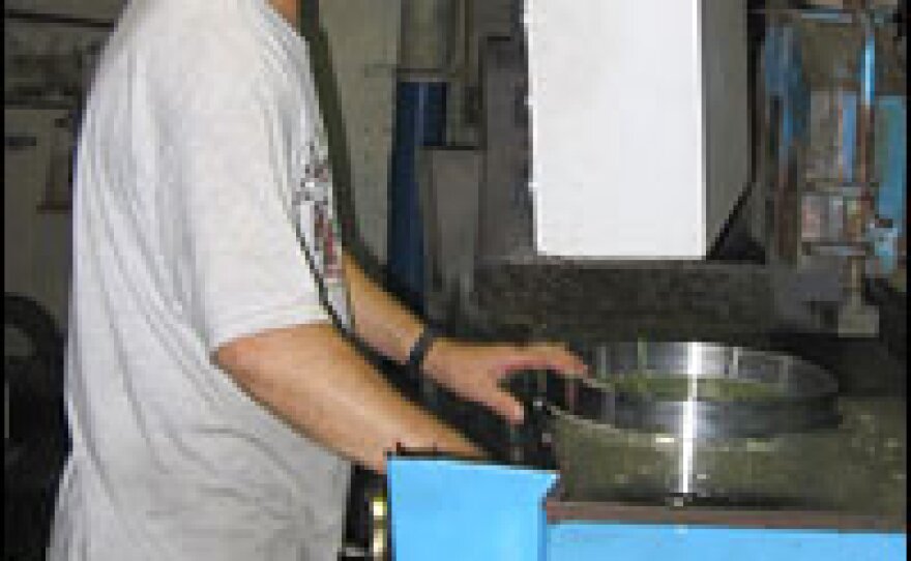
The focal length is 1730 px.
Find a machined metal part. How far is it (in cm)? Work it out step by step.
Position in the image: (700, 410)
Edges: (549, 385), (834, 397)
Span in the image = sqrt((834 - 549)**2 + (397 - 385)**2) = 285 px
Physical span ~ 32.0 cm
Distance from the camera = focal length * physical span / span in the image = 1730 * 32.0 / 285 = 194.2 cm
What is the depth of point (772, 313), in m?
2.35
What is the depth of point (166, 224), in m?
1.93
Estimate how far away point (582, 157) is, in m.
2.16
